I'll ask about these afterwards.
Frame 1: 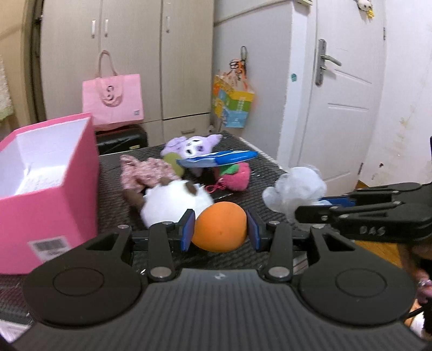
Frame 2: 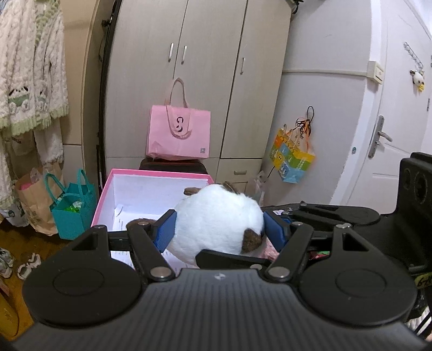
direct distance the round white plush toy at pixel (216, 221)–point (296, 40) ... 138.5 centimetres.
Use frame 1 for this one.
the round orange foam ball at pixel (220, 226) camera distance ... 13.3 centimetres.
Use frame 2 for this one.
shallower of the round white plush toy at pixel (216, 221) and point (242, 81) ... The round white plush toy at pixel (216, 221).
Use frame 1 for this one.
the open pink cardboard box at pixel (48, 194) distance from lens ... 12.0 centimetres.
